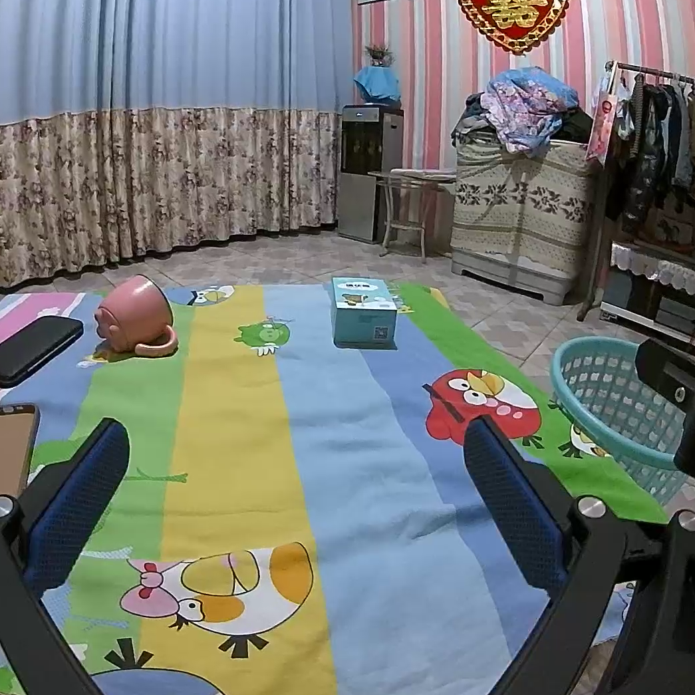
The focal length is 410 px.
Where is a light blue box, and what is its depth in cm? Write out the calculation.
Pixel: (364, 313)
Endpoints: (330, 313), (398, 313)
Size in pixels = 398 - 330 = 68 px
Real size ≈ 7.9 cm
Distance = focal length · real size / size in pixels = 410 · 7.9 / 68 = 47.6 cm
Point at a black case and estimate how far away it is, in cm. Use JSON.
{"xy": [28, 350], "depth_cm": 40.9}
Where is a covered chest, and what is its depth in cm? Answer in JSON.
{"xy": [521, 210], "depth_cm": 190.4}
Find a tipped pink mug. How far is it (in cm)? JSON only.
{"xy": [135, 320], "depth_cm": 43.3}
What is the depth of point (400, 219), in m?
2.843
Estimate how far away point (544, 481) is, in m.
0.071
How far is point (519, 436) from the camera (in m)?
0.311
